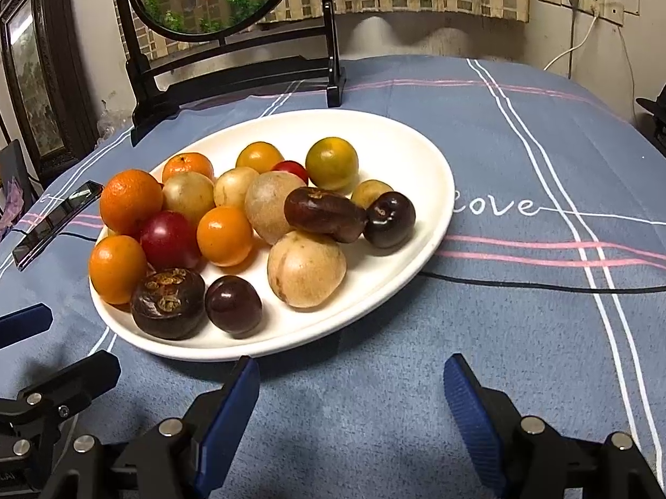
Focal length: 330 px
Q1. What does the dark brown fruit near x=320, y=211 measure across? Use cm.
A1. ~2.0 centimetres

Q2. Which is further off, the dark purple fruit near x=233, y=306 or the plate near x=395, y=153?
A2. the plate

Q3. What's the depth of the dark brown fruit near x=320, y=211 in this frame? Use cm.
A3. ~14.7 centimetres

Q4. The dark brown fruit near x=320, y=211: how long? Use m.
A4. ~0.039 metres

